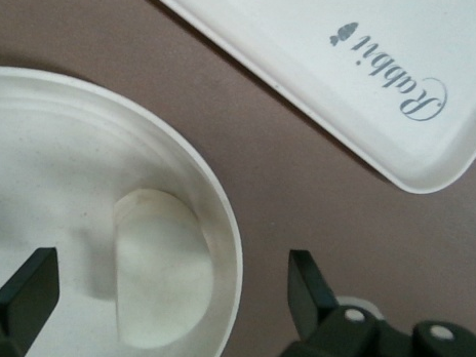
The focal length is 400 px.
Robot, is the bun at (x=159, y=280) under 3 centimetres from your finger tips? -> Yes
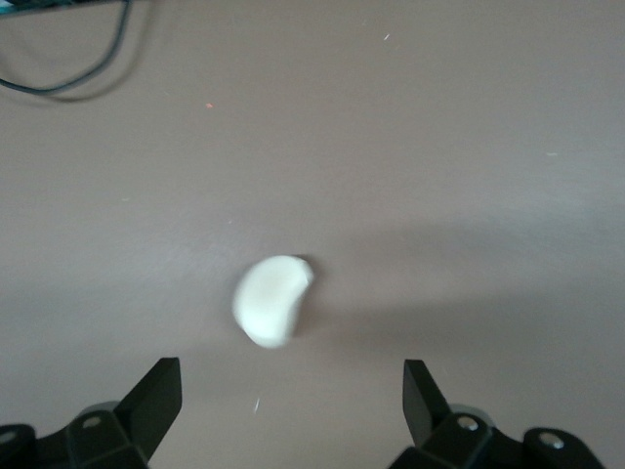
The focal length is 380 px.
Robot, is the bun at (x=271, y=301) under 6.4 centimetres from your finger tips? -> No
